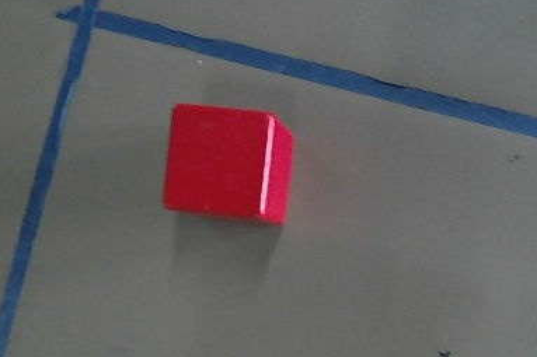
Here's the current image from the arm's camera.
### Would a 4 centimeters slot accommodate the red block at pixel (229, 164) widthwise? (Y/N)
N

